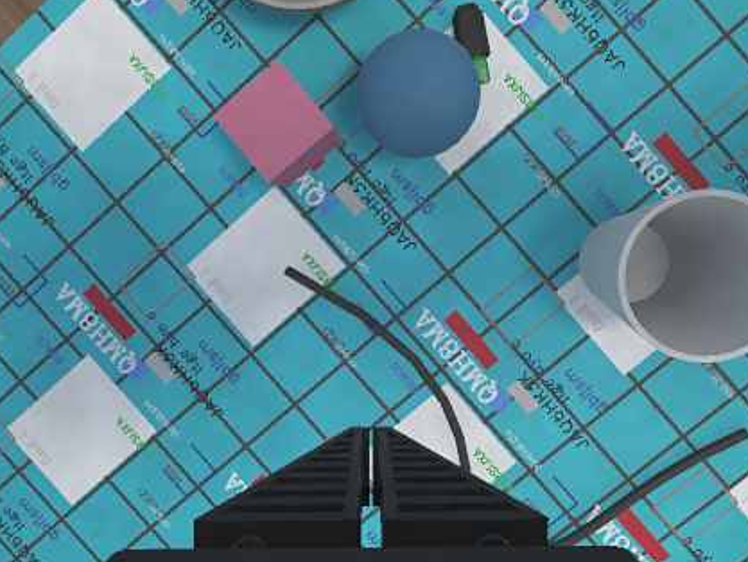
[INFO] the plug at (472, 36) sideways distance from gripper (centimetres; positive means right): 5.9
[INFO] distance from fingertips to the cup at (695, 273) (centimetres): 23.1
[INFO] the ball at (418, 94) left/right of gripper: right
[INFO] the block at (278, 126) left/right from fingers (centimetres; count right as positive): -4.8
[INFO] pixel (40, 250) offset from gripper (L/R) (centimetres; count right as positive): -21.2
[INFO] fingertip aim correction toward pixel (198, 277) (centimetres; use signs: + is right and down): -10.9, -2.4
